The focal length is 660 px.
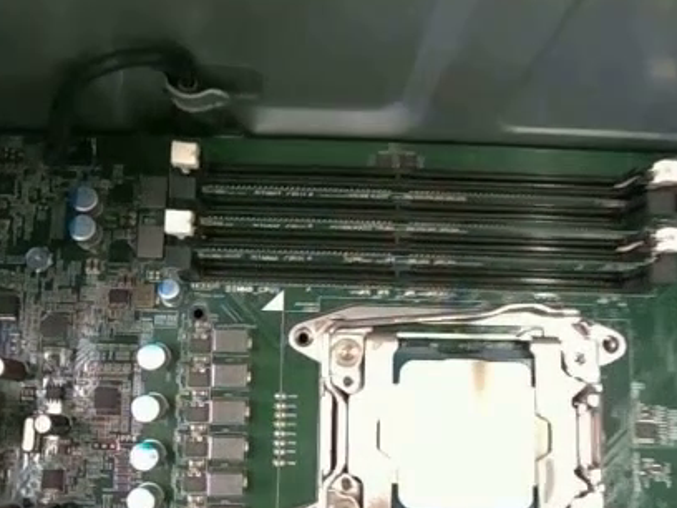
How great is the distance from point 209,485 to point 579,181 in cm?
14.6

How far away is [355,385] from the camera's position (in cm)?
19.1

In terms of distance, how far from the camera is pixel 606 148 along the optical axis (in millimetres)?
218

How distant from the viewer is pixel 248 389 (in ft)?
0.627

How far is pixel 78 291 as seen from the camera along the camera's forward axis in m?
0.196

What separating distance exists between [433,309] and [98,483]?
0.368 feet

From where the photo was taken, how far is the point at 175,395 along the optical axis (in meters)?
0.191

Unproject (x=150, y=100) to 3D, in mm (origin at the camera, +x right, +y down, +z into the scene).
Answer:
(-55, -45, 194)

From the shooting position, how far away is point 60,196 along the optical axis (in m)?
0.203

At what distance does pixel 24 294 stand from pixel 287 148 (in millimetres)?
93

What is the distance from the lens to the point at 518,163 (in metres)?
0.214

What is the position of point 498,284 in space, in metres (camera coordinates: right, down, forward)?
(0.049, 0.010, 0.203)

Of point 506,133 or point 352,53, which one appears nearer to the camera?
point 352,53

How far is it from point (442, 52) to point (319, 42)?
3.1 cm

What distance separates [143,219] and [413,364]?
0.093 m

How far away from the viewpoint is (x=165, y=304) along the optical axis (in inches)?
7.74

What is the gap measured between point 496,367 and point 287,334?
0.062 metres

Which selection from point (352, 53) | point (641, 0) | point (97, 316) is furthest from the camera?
point (97, 316)

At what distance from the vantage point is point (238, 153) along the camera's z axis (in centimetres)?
21.0

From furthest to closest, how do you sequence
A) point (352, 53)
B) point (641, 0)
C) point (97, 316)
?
point (97, 316), point (352, 53), point (641, 0)

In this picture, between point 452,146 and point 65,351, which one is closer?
point 65,351

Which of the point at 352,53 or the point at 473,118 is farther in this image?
the point at 473,118

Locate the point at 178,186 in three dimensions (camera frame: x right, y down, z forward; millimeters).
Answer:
(-45, -19, 186)
